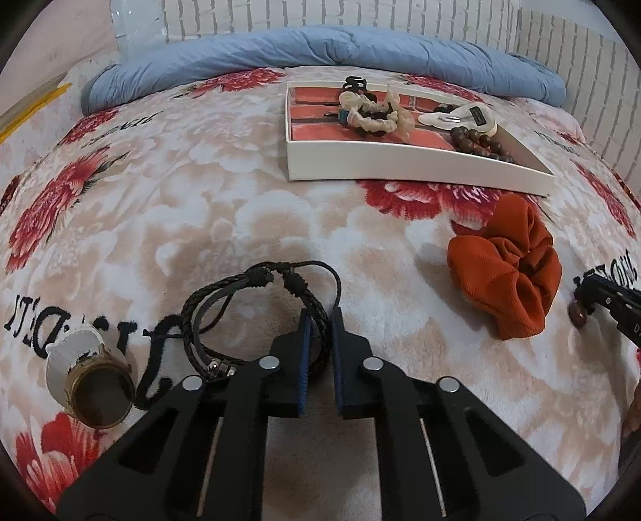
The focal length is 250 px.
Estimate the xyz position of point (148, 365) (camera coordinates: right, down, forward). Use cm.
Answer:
(-9.3, 6.0, 10.0)

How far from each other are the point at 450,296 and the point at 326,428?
0.331ft

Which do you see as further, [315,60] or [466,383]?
[315,60]

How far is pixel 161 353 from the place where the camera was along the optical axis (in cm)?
10.6

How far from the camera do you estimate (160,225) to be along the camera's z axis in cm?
16.0

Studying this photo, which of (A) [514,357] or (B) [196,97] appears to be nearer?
(A) [514,357]

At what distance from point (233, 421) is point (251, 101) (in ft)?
1.40

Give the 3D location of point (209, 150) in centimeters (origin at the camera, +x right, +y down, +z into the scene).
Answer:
(-11.7, -11.0, 22.7)

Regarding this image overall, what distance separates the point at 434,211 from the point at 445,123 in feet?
0.69

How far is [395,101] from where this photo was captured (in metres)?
0.22

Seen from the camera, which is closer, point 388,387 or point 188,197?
point 388,387

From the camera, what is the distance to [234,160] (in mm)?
212

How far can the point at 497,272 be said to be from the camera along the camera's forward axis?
0.333 ft

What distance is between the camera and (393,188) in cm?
19.6

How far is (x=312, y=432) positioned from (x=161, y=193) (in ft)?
0.70

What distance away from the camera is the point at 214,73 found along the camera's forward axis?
1.806 feet

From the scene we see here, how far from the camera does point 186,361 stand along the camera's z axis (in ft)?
0.34

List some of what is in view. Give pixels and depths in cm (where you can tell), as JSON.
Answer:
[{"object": "flowery blanket", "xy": [200, 200], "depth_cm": 17.7}, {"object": "black braided bracelet", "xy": [261, 316]}, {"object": "cream scrunchie", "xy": [372, 114], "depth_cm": 23.1}, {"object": "round gold watch", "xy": [100, 396]}, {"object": "rolled blue quilt", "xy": [320, 48], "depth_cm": 54.6}]
